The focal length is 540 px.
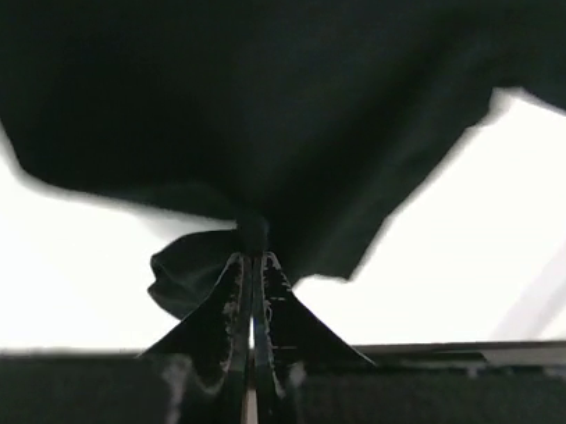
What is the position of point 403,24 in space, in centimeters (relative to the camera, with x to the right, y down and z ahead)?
(4.4, -6.9, 20.0)

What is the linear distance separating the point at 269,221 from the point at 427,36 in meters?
0.10

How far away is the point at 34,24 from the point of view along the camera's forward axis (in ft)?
0.49

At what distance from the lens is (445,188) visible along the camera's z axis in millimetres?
272

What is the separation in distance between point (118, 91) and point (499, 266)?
0.26 meters

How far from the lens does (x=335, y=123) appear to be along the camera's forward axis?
0.705 ft

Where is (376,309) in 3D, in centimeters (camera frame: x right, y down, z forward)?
(5.3, 5.5, 31.4)

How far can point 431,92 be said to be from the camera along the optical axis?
0.22 metres

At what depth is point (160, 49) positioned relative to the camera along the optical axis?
0.556ft

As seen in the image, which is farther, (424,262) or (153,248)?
(424,262)

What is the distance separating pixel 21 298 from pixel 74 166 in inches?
2.64

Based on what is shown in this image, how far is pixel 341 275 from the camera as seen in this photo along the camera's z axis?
11.14 inches

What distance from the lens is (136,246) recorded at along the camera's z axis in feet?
0.72

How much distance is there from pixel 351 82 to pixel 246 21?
0.05 meters

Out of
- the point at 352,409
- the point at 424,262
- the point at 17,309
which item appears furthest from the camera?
the point at 424,262

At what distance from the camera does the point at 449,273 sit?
32.1cm

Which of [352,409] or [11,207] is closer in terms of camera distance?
[352,409]

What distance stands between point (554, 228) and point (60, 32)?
298 mm

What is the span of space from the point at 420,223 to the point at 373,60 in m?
0.11

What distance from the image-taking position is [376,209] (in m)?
0.26

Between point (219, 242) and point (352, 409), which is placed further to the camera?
point (219, 242)

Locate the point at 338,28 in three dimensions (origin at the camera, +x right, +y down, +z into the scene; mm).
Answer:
(19, -65, 190)

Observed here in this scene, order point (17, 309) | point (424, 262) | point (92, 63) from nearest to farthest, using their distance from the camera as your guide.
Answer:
point (92, 63) < point (17, 309) < point (424, 262)
